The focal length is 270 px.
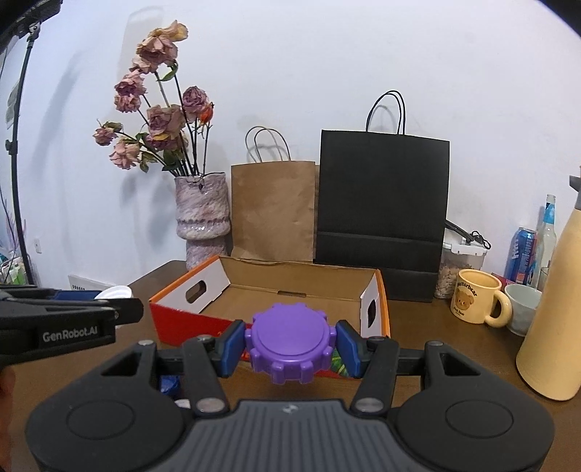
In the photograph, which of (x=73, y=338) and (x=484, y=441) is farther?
(x=73, y=338)

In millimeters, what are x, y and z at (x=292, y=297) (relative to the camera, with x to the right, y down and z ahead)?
(3, 71, 531)

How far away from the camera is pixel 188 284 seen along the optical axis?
44.5 cm

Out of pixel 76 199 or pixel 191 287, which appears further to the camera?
pixel 76 199

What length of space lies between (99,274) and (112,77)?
78.3 centimetres

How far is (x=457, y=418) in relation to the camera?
4.5 centimetres

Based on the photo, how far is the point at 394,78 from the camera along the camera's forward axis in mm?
477

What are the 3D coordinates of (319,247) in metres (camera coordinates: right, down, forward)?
(0.055, -0.028, 0.536)

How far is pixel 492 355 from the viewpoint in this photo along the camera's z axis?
1.060 ft

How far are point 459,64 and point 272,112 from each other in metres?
0.486

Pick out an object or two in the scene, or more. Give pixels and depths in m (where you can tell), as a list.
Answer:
- white cap [114,292]
- purple notched lid [289,343]: 0.130 m
- grey cup [525,309]
- cream jug [556,312]
- yellow bear mug [476,301]: 0.404 m
- box [291,291]: 0.545 m

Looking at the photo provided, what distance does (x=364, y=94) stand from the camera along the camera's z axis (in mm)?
510

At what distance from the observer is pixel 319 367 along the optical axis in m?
0.132

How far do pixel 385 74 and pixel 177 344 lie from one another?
68.3 centimetres

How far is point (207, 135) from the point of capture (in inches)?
23.70

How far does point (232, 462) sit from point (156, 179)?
2.719 ft

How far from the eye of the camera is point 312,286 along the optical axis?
20.86 inches

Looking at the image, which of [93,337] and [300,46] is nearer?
[93,337]
